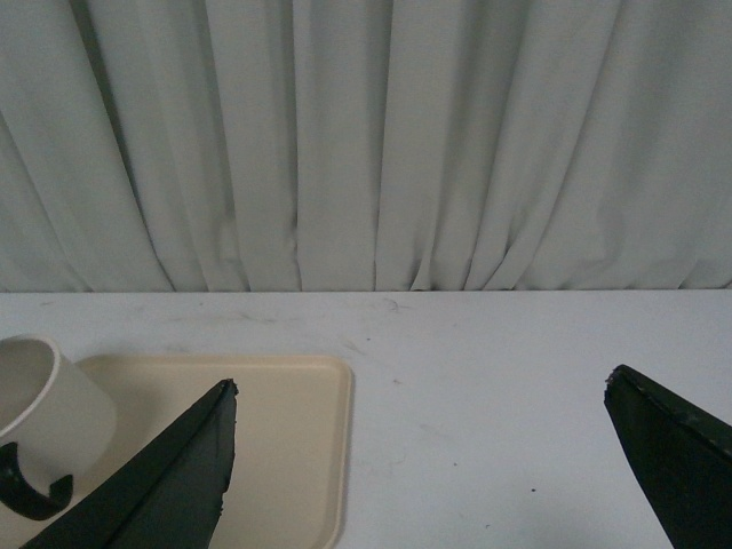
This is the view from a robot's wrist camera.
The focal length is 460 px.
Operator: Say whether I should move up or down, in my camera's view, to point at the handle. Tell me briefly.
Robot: The gripper should go down.
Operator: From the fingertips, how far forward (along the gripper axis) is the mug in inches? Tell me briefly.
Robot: It's 6.0 in.
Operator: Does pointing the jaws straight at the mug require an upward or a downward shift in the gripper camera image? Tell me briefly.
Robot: Down.
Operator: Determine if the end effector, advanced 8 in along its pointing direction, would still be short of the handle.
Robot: no
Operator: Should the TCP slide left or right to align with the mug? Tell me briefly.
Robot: I'm going with left.
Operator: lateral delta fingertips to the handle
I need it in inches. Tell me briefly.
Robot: Probably 8.7 in to the left.
